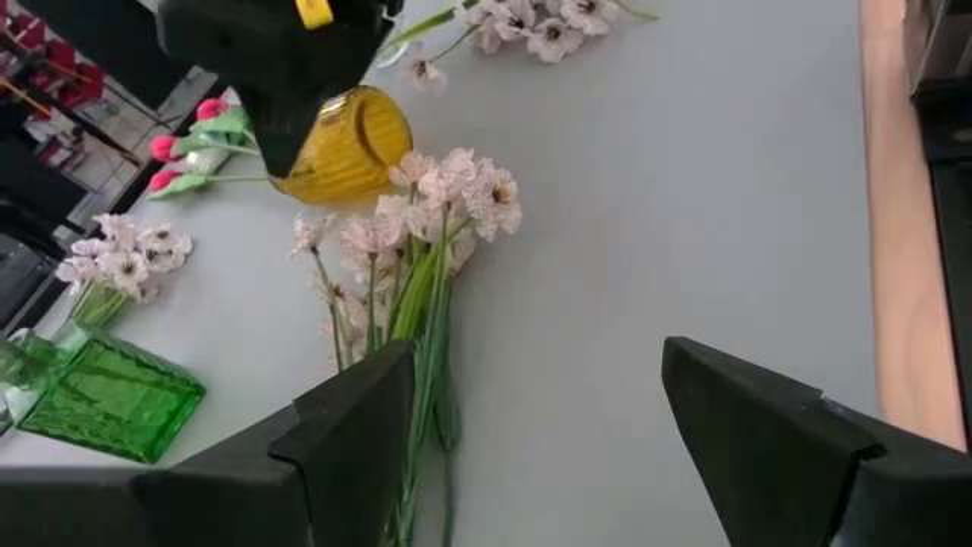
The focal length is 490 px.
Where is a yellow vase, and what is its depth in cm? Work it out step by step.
Position in the image: (359, 139)
Opposite edges: (314, 203), (389, 98)
Apparent size = sqrt((389 - 314)^2 + (203 - 98)^2) = 129 px
Actual size ≈ 8.5 cm
Depth = focal length * actual size / apparent size = 490 * 8.5 / 129 = 32.3 cm
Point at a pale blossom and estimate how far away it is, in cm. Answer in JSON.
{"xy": [555, 38], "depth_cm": 31.5}
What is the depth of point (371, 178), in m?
0.31
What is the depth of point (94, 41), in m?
4.16
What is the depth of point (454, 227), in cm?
21.5
